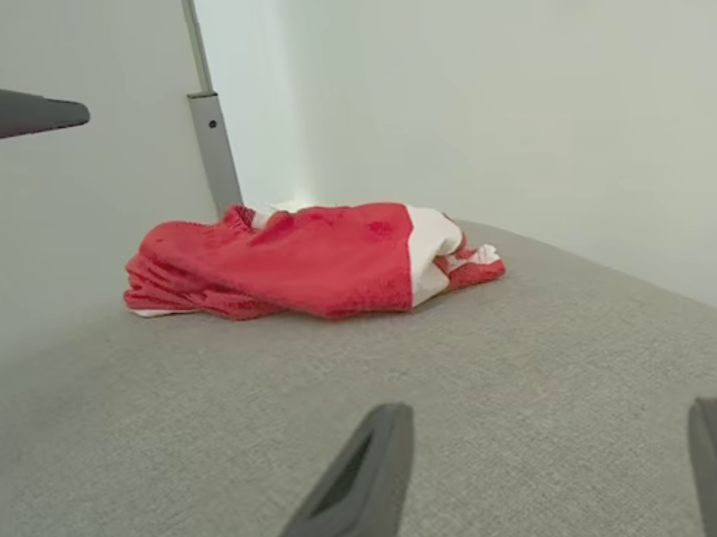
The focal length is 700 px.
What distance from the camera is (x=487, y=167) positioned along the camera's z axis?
859 millimetres

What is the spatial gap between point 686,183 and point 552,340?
32.1cm

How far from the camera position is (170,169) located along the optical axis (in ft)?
4.070

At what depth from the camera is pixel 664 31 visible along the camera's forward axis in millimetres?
596

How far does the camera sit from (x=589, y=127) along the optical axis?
27.63 inches

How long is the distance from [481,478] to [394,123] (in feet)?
2.563

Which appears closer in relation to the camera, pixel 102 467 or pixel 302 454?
pixel 302 454

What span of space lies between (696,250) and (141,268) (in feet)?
1.524

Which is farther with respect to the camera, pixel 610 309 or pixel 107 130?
pixel 107 130

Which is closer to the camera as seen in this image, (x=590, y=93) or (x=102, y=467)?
(x=102, y=467)

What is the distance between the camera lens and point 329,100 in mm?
1146

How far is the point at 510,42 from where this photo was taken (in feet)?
2.541

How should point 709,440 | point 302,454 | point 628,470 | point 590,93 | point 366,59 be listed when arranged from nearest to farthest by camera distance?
point 709,440 < point 628,470 < point 302,454 < point 590,93 < point 366,59

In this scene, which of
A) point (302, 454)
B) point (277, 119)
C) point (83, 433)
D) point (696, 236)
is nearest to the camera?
point (302, 454)

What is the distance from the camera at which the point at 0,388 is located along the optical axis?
1.487ft

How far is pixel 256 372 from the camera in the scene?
40.2cm

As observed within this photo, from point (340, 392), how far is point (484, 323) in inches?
4.05

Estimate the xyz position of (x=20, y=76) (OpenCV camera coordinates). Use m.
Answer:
(-0.432, -0.250, 1.109)

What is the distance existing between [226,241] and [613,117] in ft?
1.286

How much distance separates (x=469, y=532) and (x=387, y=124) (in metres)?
0.822

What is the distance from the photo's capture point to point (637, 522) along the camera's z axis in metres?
0.244

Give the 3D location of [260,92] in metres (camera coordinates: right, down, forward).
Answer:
(-0.148, -0.284, 1.265)

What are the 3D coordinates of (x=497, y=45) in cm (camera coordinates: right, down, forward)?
(15.3, -24.8, 79.1)
